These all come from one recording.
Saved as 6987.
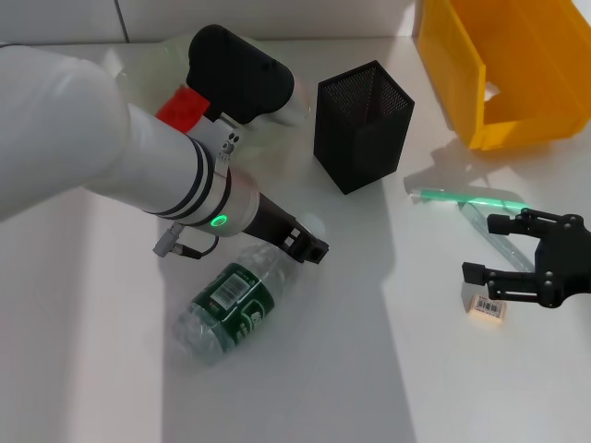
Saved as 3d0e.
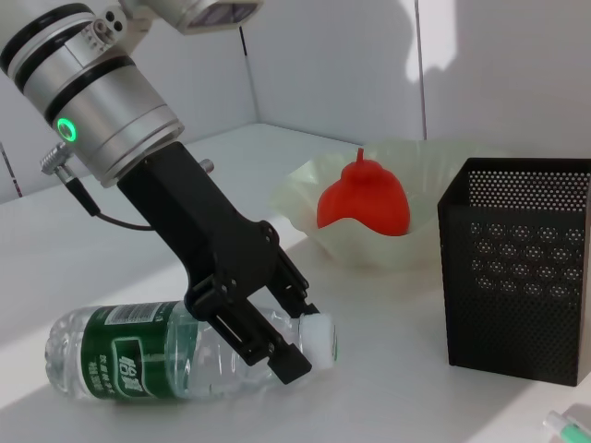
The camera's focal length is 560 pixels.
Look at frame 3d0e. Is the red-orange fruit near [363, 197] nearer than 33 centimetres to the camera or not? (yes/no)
No.
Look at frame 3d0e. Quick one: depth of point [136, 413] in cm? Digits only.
35.5
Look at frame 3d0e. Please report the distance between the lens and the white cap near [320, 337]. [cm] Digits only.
33.3
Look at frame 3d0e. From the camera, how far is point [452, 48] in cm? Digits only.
59.1
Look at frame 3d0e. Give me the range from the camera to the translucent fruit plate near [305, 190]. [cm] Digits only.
55.1
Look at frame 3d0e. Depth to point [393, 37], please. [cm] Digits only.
65.6
